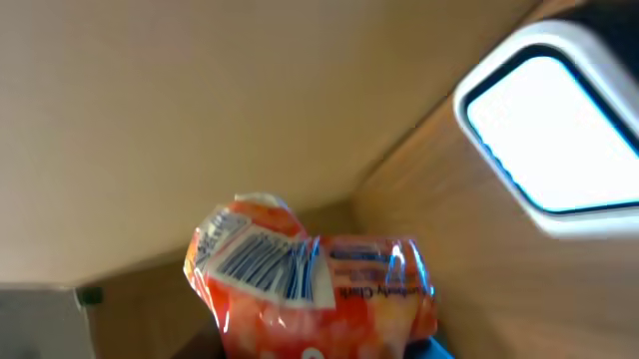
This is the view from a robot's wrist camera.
How far is point (371,84) from where the picture was taken, in mm? Answer: 296 mm
How far is point (327,70) from where the picture was taken, in mm? Answer: 253 mm
How far is point (117,340) from where the picture was taken, in mm? Answer: 731 mm
How far is point (602,231) from where the picture was taken, in mm? Answer: 156 mm
How far is point (56,318) from where the picture was taken, in mm? Answer: 1179 mm
How far is point (535,313) from where the picture was taken, in mm? Answer: 295 mm
